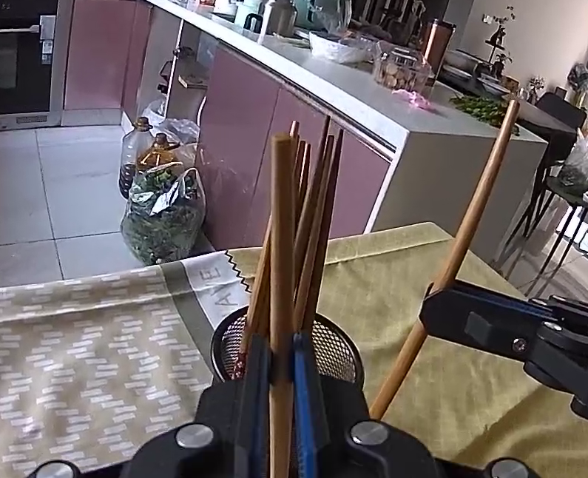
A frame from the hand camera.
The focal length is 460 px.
Less than 3 inches between the lens and the spot at (453,334)?
=> No.
Which has more distance from the camera: the spot at (9,7) or the spot at (321,51)?
=> spot at (9,7)
What's the camera-distance offset of the spot at (539,252) beyond the spot at (331,117)? (Unit: inches)
=> 83.6
Quick sanity check: the spot at (259,474) more than 1.4 inches out from the camera?
=> Yes.
The spot at (258,78) — depth? (Unit: inches)
=> 45.5
